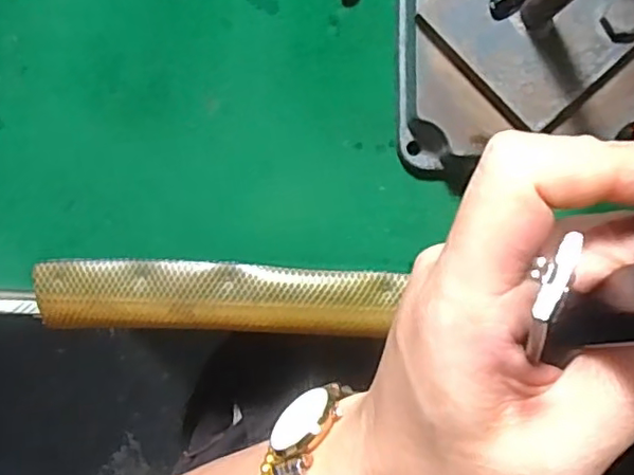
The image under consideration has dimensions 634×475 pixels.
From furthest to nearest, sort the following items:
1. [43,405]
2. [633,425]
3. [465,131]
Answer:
1. [43,405]
2. [465,131]
3. [633,425]

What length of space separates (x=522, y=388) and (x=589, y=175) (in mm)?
56

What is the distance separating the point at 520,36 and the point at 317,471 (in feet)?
0.684

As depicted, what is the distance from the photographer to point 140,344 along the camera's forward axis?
3.799 feet

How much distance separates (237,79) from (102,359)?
95.1 centimetres

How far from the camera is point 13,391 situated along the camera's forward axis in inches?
47.32

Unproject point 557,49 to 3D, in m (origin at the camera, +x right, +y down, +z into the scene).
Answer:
(0.110, -0.087, 0.286)

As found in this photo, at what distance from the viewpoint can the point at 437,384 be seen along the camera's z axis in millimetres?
159

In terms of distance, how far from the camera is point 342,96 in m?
0.325

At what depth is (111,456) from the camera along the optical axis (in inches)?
45.07

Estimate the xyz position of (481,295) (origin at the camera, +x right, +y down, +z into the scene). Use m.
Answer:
(0.038, 0.013, 0.150)

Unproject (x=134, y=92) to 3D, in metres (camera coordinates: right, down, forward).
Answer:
(-0.099, -0.079, 0.320)

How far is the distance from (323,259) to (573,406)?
0.183 m

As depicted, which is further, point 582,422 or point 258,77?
point 258,77

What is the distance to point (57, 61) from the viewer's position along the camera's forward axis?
0.319m

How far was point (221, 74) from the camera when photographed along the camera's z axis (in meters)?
0.324

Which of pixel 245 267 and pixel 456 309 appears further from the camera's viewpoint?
pixel 245 267

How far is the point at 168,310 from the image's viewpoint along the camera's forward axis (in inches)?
12.76

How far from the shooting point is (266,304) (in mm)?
324

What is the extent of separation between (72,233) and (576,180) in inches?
10.27

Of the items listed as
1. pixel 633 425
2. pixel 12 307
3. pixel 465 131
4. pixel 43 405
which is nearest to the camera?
pixel 633 425

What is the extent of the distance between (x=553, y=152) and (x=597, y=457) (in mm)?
73

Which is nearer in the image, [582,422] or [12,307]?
[582,422]
